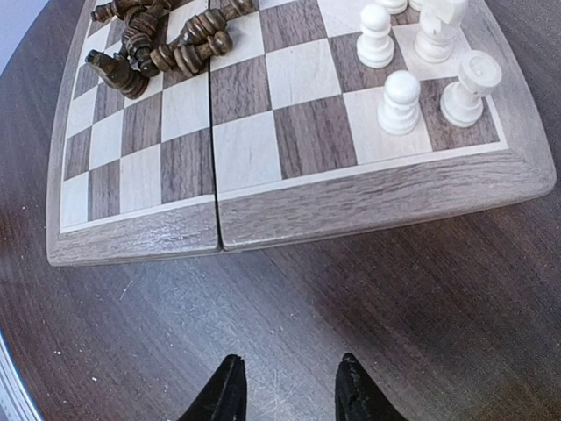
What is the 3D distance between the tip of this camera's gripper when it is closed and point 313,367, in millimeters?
43

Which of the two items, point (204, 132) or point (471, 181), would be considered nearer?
point (471, 181)

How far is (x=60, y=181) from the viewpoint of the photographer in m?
0.16

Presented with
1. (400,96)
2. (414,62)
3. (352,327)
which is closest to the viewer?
(400,96)

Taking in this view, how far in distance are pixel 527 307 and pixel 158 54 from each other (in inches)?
8.60

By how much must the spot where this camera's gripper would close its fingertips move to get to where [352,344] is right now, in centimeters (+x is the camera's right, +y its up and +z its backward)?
(2.9, -0.8, -3.3)

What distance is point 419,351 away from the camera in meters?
0.12

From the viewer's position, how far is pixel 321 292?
132 millimetres

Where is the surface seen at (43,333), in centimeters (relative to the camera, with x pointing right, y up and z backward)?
(-21.6, -11.2, -18.9)

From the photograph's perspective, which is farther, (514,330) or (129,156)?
(129,156)

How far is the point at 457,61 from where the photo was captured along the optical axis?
0.10 meters

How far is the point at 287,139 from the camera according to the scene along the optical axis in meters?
0.12

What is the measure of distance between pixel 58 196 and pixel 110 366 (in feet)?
0.40

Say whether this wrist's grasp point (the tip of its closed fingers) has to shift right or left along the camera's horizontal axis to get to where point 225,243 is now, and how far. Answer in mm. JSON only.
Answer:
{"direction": "left", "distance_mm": 26}

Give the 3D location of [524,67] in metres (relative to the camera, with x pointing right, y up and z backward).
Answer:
(0.131, 0.077, -0.113)

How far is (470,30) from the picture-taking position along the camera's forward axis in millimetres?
101

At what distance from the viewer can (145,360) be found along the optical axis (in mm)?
154

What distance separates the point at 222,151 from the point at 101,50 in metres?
0.14

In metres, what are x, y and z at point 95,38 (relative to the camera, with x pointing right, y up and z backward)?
(-0.146, 0.131, -0.171)

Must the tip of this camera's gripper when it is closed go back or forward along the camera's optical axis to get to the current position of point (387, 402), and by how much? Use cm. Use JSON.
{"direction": "back", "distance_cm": 3.1}

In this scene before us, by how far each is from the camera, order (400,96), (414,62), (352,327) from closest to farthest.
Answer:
(400,96), (414,62), (352,327)

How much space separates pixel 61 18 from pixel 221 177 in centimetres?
37.1

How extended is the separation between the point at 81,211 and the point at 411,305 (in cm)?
18.3

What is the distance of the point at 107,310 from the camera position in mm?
166

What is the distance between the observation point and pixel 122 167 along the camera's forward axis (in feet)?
0.46

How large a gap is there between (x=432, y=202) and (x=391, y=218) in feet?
0.06
